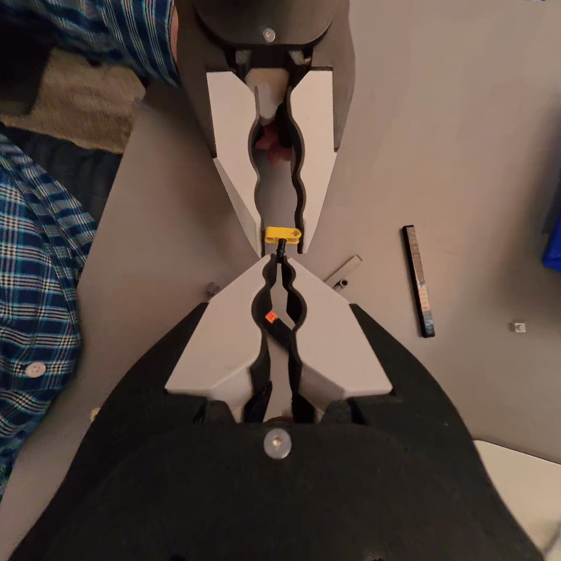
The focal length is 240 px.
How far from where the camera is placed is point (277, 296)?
0.719 ft

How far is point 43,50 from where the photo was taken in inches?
41.70

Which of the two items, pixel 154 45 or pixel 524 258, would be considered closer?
pixel 154 45

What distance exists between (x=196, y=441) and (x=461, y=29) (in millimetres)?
414

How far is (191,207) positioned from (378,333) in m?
0.213

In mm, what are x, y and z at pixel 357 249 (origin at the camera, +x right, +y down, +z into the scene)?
(73, -30, 223)

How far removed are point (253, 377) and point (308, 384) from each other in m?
0.017

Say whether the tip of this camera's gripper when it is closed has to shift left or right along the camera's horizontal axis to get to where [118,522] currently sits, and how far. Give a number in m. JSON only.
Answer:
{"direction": "left", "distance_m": 0.028}

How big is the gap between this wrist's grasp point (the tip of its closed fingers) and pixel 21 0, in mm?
283

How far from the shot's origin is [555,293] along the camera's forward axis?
213 millimetres

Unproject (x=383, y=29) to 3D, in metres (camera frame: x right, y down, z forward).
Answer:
(0.110, -0.267, 0.250)

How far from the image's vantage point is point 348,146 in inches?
9.28

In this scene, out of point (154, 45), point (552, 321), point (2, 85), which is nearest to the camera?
point (154, 45)

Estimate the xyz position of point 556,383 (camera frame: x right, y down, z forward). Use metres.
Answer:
(0.239, 0.089, 0.204)

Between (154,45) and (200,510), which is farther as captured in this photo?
(154,45)

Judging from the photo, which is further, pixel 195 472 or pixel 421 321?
pixel 421 321

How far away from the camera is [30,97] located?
103.1 centimetres

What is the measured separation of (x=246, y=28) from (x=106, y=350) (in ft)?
0.846

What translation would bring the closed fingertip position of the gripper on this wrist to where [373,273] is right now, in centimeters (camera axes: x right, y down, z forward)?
(8.6, 0.9, 6.8)

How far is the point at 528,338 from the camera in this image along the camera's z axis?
0.686 feet

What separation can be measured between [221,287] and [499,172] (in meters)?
0.290

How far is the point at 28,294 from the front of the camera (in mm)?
162

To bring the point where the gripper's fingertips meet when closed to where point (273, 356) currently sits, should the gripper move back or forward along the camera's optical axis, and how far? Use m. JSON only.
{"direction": "forward", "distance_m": 0.061}

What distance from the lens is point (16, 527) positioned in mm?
200

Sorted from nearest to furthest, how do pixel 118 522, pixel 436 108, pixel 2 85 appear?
1. pixel 118 522
2. pixel 436 108
3. pixel 2 85

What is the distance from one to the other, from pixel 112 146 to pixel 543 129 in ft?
4.348

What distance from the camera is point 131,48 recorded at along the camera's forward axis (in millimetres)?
186
